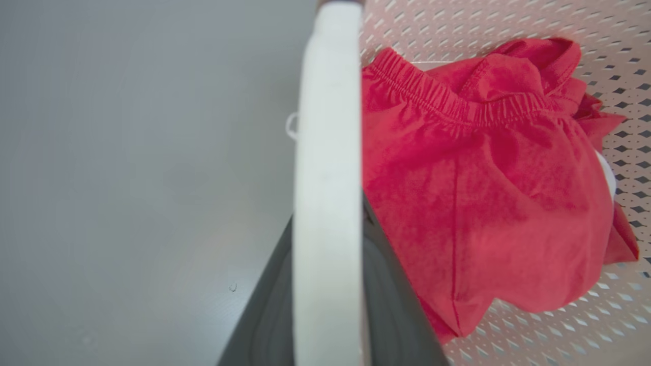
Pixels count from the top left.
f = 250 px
pixel of the clothes:
column 489, row 193
